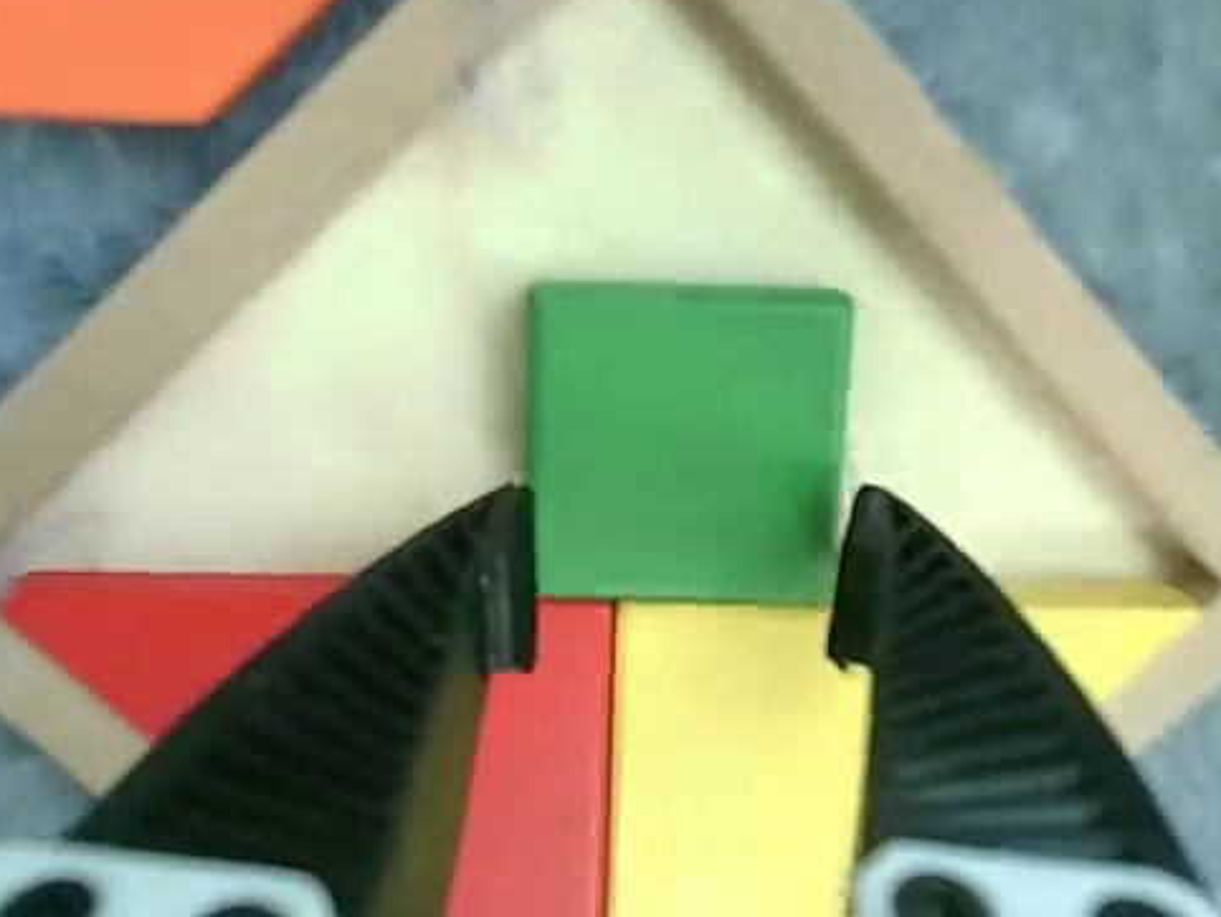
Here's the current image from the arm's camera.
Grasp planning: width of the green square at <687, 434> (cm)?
Roughly 3.5 cm.
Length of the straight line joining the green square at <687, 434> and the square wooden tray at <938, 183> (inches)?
Roughly 1.5 in.
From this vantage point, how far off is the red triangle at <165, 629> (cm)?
Roughly 12.7 cm.
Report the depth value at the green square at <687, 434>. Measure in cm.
Roughly 12.6 cm.
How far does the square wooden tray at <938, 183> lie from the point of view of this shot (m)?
Roughly 0.124 m.
